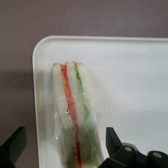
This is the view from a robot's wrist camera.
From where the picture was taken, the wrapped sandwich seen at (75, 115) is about 0.162 meters away.
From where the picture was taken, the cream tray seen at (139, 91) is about 0.238 meters away.
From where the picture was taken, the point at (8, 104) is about 0.226 meters away.
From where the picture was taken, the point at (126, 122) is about 0.249 meters away.
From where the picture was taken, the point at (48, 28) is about 0.206 meters away.
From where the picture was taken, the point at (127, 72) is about 0.229 meters away.
